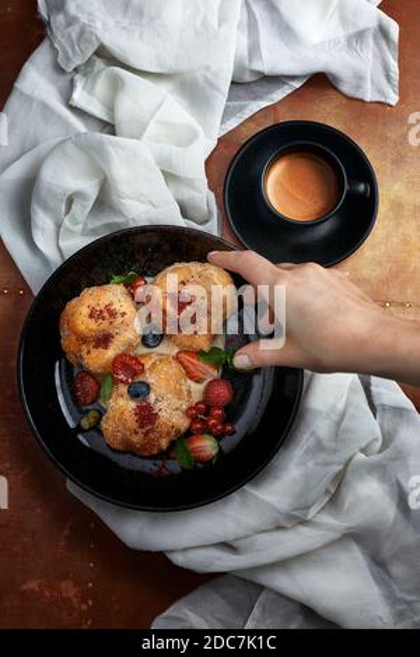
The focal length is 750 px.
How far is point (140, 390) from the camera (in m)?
0.92
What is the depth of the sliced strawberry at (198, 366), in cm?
95.7
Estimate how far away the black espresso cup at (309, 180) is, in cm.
101.4
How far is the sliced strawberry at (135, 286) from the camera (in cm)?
97.1
